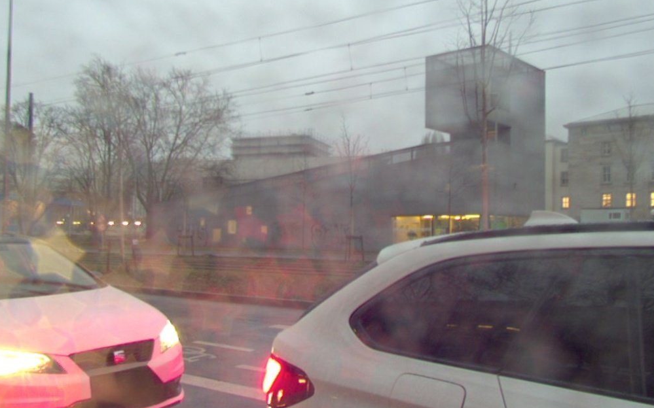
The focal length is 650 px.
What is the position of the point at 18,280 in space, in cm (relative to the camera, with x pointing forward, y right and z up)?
(604, -292, -70)

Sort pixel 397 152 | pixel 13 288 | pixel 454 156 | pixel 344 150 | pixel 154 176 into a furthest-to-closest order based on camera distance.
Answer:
pixel 154 176, pixel 397 152, pixel 454 156, pixel 344 150, pixel 13 288

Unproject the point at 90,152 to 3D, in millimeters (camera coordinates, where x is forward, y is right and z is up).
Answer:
(65222, -24048, 5134)

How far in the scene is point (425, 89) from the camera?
45.9 meters

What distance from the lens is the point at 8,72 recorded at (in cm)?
1917

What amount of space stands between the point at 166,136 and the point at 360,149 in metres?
51.2

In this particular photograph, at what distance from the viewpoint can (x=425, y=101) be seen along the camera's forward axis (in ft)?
151

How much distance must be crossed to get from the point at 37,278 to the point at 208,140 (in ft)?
245

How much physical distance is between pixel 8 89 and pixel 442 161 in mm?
30953

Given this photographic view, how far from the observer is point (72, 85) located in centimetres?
7544

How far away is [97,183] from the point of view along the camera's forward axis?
59449 millimetres

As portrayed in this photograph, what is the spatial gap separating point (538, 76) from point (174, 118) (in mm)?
43112

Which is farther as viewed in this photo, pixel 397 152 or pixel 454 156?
pixel 397 152

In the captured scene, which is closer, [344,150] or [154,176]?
[344,150]

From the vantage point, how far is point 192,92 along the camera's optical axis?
79170 millimetres

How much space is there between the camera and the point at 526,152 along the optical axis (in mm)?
47259

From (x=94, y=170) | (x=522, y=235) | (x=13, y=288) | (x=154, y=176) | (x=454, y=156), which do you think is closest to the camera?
(x=522, y=235)

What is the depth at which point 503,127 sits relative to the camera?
45308mm

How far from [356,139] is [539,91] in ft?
91.7

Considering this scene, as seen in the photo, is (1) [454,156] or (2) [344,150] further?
(1) [454,156]

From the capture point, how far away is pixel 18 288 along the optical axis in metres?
6.00

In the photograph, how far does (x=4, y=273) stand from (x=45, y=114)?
247ft

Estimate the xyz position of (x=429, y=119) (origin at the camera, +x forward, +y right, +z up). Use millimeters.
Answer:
(45786, 7083, 5649)
